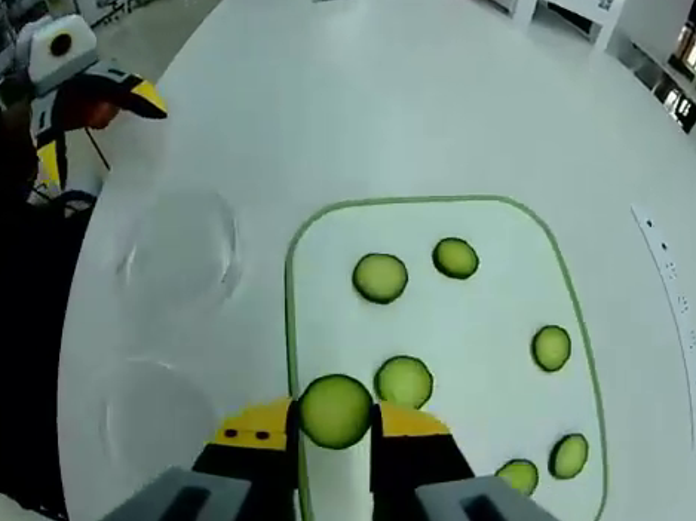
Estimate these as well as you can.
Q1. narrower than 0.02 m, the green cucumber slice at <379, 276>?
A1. No.

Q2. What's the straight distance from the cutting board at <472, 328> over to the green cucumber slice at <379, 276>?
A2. 0.068 m.

